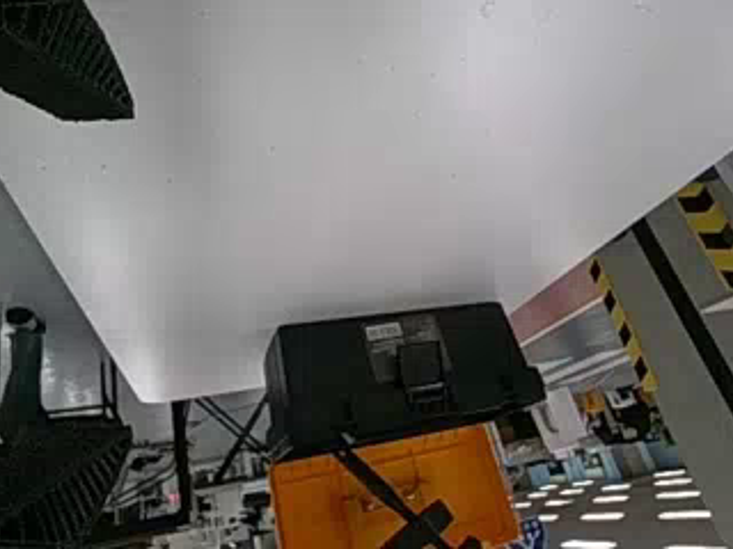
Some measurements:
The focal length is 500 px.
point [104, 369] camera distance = 250 cm
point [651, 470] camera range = 958 cm
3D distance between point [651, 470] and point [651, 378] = 857 cm
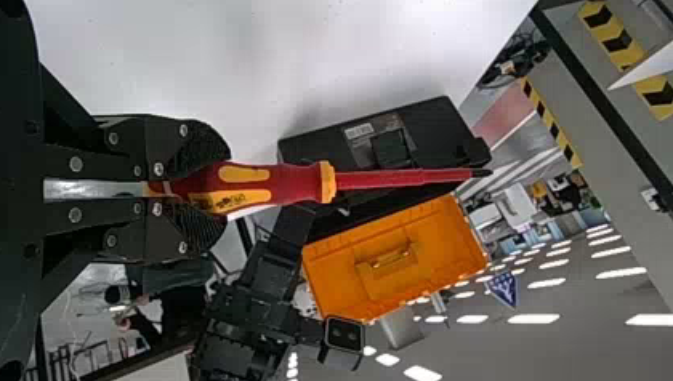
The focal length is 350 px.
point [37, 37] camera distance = 27 cm
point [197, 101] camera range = 41 cm
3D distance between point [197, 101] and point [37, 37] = 16 cm
